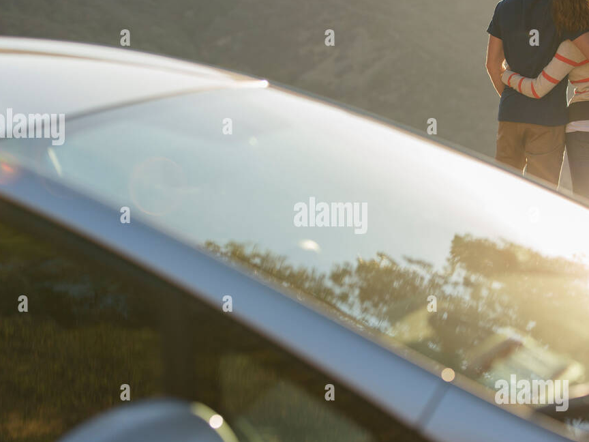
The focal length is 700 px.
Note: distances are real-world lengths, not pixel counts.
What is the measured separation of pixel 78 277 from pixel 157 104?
582 millimetres

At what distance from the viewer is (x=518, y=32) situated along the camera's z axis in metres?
3.58

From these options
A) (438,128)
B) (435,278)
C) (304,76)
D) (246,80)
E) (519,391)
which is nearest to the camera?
(519,391)

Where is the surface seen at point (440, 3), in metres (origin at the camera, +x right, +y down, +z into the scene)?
(6.18, -9.17, 29.68)

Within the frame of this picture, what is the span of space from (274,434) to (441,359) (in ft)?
1.07

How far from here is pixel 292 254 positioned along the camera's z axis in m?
1.35

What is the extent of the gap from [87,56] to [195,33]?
80.4ft

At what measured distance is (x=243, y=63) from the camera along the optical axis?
23.8m

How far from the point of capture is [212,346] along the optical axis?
1.18m

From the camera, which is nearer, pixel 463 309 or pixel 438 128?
pixel 463 309

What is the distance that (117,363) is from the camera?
1374 millimetres

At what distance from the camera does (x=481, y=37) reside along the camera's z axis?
27513mm

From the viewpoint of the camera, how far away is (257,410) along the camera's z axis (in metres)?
1.23

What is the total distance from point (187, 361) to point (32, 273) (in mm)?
369

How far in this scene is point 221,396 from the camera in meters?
1.23

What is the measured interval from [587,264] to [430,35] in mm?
26271

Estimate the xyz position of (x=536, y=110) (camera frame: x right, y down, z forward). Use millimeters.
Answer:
(1262, -573, 3618)

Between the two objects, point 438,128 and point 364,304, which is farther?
point 438,128

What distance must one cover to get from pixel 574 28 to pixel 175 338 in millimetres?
2802

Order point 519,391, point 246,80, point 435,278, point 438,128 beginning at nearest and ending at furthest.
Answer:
point 519,391 → point 435,278 → point 246,80 → point 438,128

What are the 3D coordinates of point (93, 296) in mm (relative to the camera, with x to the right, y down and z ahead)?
(-373, 141, 1322)

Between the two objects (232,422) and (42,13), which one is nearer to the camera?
(232,422)

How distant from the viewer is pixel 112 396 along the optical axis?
138 centimetres
